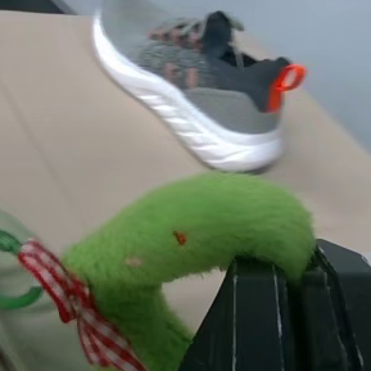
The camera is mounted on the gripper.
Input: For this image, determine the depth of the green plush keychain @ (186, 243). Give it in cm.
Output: 9.1 centimeters.
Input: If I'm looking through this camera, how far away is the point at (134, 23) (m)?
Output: 0.570 meters.
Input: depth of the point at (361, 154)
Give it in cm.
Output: 60.7 centimeters.
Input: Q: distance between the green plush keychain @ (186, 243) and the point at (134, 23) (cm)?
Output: 51.7 centimeters.
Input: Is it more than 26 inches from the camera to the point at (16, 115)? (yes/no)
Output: No.
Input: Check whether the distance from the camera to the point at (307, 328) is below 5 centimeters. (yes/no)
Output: No.
